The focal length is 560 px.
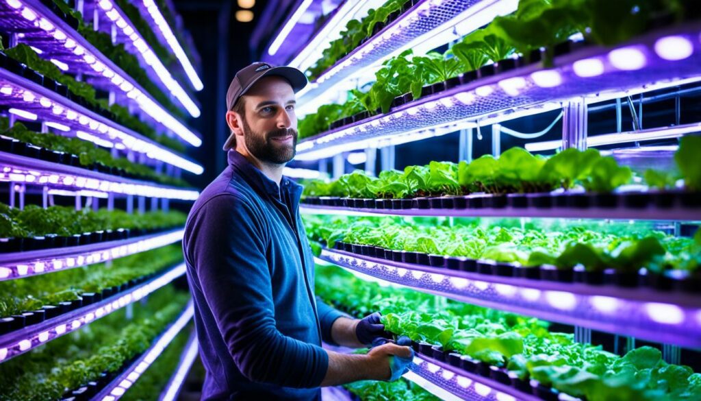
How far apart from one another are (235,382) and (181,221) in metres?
5.80

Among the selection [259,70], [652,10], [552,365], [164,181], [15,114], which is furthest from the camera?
[164,181]

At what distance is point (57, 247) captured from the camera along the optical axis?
3.03 meters

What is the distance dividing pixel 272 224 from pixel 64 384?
1.98m

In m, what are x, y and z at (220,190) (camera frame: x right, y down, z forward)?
(-0.53, -0.04, 2.27)

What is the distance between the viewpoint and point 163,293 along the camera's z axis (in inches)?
314

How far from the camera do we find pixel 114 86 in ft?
16.7

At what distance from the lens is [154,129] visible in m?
8.02

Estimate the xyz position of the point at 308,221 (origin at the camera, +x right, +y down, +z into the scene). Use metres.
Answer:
(-0.37, 0.18, 4.95)

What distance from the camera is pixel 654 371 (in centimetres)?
220

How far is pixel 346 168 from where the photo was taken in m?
8.45

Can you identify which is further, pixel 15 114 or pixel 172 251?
pixel 172 251

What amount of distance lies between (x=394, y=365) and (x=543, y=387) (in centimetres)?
66

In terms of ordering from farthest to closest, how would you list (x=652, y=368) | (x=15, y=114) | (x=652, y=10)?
(x=15, y=114) > (x=652, y=368) > (x=652, y=10)

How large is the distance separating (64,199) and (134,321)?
1.52 m

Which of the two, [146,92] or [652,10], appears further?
[146,92]

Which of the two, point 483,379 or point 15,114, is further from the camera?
point 15,114

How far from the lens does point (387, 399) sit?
3051 mm

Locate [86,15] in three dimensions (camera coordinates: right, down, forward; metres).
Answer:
(-2.40, -1.68, 5.10)

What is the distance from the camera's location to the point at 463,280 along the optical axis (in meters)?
2.13

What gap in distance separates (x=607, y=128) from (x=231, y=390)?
10.9 feet

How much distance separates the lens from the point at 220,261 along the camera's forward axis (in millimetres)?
2072

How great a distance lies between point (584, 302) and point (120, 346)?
12.1ft
